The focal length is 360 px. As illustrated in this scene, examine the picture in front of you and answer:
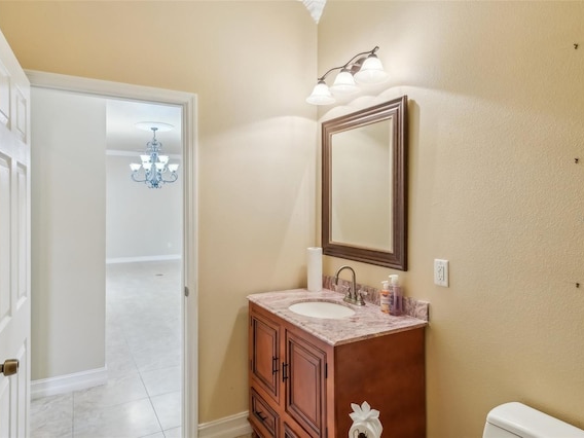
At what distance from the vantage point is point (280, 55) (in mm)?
2428

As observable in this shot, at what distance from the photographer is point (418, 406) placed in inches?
67.5

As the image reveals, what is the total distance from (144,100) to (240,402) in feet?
6.33

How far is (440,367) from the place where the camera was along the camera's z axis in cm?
167

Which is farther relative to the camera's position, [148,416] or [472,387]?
[148,416]

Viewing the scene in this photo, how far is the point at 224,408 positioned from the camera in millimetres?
2258

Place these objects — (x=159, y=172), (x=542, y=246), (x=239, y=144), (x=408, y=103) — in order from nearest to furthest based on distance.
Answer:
(x=542, y=246) → (x=408, y=103) → (x=239, y=144) → (x=159, y=172)

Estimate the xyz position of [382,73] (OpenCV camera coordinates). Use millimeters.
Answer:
(468, -750, 1879)

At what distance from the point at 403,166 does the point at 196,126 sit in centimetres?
121

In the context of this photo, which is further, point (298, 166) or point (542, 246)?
point (298, 166)

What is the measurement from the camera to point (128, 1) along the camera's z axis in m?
1.96

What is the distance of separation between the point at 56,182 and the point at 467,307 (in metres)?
2.90

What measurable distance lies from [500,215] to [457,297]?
405 mm

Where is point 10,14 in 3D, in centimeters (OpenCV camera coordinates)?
(-135, -98, 172)

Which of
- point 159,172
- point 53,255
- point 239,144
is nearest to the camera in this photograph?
point 239,144

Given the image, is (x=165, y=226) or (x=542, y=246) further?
(x=165, y=226)

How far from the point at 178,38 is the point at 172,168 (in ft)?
15.9

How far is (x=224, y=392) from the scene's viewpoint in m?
2.26

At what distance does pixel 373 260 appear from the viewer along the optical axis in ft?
6.72

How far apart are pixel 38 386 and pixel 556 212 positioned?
11.2 ft

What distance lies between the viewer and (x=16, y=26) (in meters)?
1.73

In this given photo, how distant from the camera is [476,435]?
4.97 feet

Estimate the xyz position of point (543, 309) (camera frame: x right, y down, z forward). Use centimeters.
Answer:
(89, 32, 130)
